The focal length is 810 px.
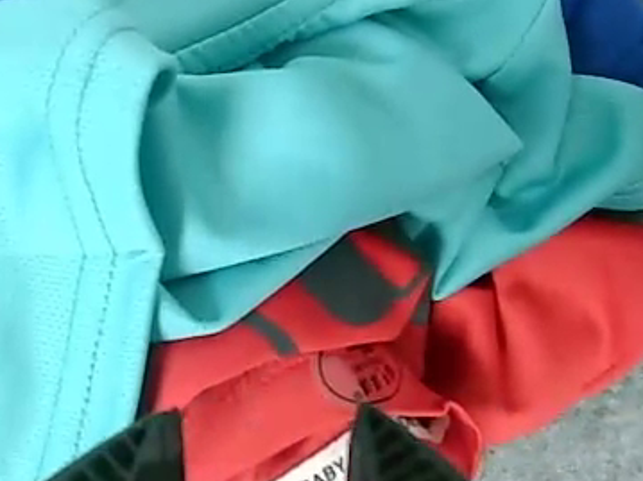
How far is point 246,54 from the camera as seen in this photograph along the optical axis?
0.19 meters

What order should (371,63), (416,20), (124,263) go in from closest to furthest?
(124,263), (371,63), (416,20)

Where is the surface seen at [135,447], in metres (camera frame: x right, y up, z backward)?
(-0.027, -0.030, -0.115)

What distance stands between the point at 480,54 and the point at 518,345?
8.1 cm

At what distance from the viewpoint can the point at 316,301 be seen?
179mm

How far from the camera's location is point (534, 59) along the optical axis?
222 mm

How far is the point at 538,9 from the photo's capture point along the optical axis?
0.22 metres

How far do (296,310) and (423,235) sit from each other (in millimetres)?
57

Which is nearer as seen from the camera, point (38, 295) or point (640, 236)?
point (38, 295)

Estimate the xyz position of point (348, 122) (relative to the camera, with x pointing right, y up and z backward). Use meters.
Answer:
(0.006, 0.026, -0.181)

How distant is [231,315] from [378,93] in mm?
66

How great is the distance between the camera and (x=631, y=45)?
0.24 m

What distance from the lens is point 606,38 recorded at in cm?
23.9

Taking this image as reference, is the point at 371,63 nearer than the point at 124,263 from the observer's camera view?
No

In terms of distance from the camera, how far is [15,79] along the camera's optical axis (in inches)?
5.54

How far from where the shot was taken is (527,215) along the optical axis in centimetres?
22.5

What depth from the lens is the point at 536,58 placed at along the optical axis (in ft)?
0.73

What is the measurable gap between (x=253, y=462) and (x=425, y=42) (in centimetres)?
11.5

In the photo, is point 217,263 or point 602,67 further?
point 602,67

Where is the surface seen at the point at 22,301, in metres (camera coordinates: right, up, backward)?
(-0.061, -0.012, -0.158)

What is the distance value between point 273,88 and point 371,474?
3.59 inches

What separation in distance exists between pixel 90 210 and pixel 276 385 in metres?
0.06

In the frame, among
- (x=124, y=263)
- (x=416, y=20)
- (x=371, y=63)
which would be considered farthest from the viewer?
(x=416, y=20)
